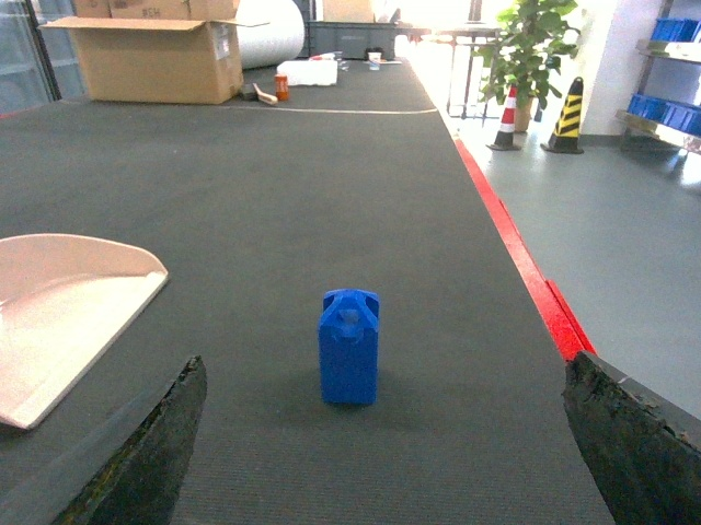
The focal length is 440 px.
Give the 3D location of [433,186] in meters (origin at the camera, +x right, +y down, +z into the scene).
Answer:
(0.140, -0.160, 0.821)

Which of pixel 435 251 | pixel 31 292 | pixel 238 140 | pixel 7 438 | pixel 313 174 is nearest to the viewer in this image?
pixel 7 438

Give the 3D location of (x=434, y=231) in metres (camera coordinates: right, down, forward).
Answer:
(0.113, -0.060, 0.650)

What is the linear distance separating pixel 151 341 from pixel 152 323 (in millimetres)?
32

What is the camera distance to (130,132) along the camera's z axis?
1089mm

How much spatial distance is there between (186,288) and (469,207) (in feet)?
1.534

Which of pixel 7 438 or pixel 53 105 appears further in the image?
pixel 53 105

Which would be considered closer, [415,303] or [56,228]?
[415,303]

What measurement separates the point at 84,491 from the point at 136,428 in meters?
0.013

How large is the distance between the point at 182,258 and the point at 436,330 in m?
0.339

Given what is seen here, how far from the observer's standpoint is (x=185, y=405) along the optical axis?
0.087m

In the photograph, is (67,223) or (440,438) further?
(67,223)

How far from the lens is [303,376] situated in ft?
1.243

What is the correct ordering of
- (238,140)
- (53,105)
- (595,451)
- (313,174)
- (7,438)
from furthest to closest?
(53,105), (238,140), (313,174), (7,438), (595,451)

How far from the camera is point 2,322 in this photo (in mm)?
434

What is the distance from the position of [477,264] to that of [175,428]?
1.706 feet

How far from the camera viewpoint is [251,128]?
1.146 m

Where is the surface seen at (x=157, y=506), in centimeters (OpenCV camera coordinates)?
(-3.4, 4.0, 7.3)

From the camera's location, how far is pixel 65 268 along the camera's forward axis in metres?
0.495

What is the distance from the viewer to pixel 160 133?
1.085 m

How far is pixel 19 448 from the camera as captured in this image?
31.5cm

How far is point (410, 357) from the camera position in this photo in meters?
0.404

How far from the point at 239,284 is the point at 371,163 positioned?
1.684 feet
